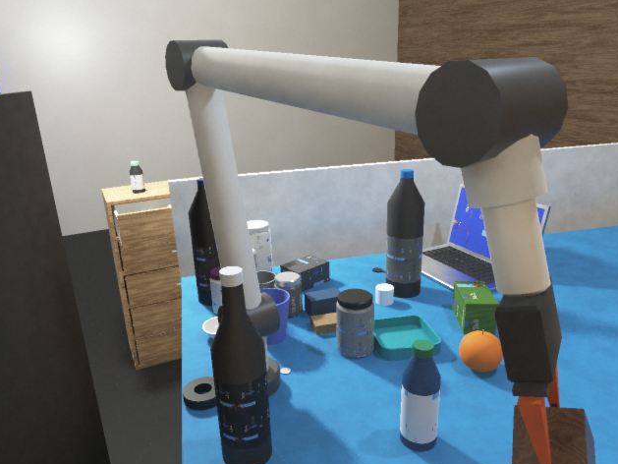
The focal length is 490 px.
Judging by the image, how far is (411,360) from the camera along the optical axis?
71.8 centimetres

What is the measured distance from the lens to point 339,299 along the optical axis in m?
0.96

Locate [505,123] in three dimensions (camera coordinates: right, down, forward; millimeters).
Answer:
(133, -73, 341)

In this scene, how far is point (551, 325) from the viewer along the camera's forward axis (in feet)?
1.30

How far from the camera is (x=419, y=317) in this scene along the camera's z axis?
1083mm

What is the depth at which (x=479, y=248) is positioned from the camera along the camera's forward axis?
1438mm

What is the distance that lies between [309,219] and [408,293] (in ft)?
1.57

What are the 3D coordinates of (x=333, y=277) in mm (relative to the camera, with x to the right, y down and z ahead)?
(67, 127, 1360)

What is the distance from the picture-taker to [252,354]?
0.66 meters

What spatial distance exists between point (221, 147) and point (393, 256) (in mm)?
570

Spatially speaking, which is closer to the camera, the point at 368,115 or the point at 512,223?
the point at 512,223

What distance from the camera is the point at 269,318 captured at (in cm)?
84.2

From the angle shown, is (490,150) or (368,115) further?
(368,115)

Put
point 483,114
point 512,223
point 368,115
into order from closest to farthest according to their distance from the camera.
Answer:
point 483,114, point 512,223, point 368,115

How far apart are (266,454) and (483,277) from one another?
80.7cm

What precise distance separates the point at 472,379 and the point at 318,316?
351mm

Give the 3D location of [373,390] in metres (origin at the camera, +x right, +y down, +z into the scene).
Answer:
(0.116, 0.284, 0.880)

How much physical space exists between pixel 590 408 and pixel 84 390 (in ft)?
3.96

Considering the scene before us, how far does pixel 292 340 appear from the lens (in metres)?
1.05

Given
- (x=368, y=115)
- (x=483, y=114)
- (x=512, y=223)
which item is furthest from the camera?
(x=368, y=115)

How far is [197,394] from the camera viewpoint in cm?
84.9

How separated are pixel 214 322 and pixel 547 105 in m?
0.88
